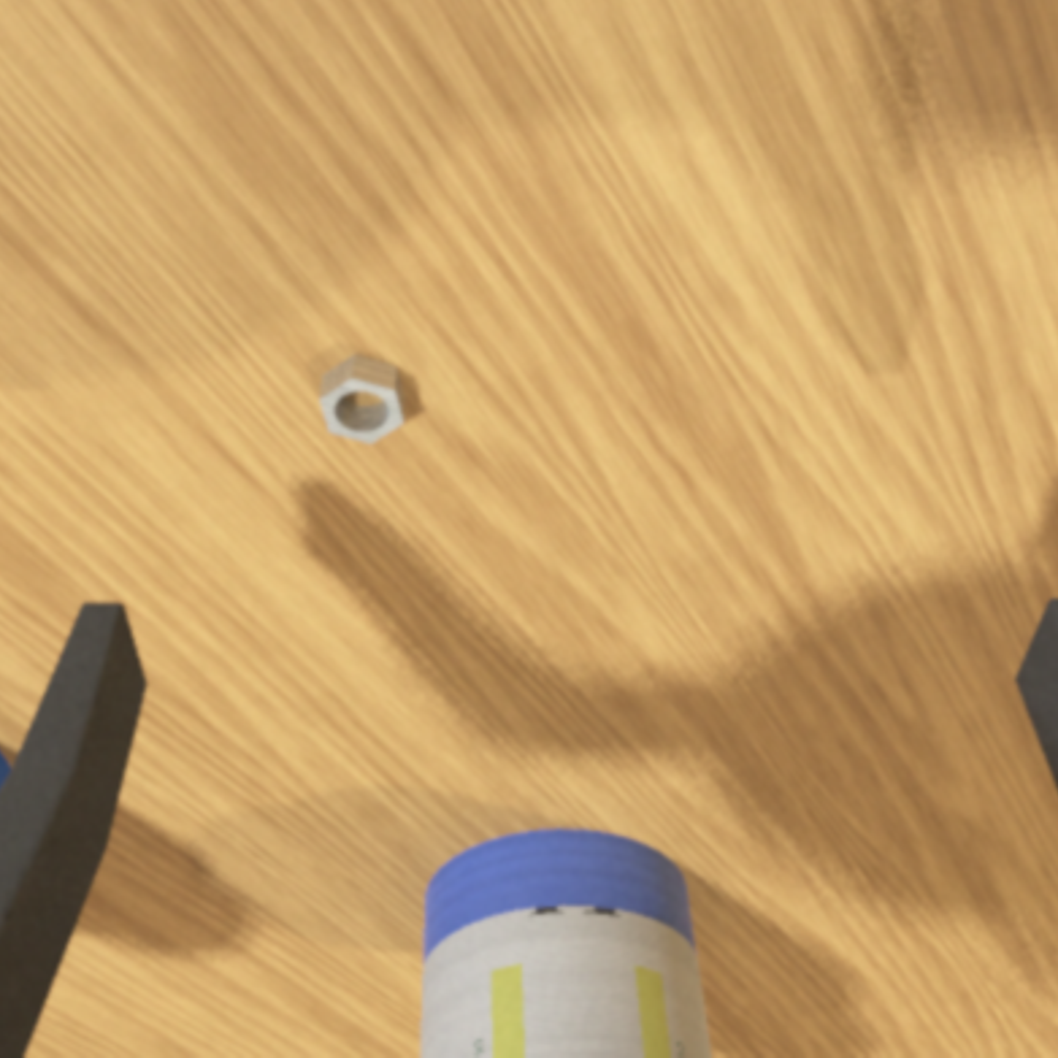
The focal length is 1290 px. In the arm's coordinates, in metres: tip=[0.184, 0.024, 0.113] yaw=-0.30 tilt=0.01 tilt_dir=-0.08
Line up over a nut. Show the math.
Nut: pixel (353, 415)
Going straight down, the gripper lands at: (563, 415)
Error right in the picture: about -0.027 m
Error up in the picture: about 0.003 m
Picture right, in the arm's axes = (cos(yaw), sin(yaw)) = (cos(-0.30), sin(-0.30)) = (0.955, -0.296)
Picture up, in the arm's axes = (-sin(yaw), cos(yaw)) = (0.296, 0.955)
Move = error right * picture right + error up * picture up = -0.027 * (0.955, -0.296) + 0.003 * (0.296, 0.955) = (-0.025, 0.011) m
New position = tip + move = (0.184, 0.024) + (-0.025, 0.011) = (0.159, 0.035) m
Distance to move = sqrt((-0.025)^2 + 0.011^2) = 0.027 m
Lined up before moving (within 0.02 m)? 0.027 >= 0.02, so no
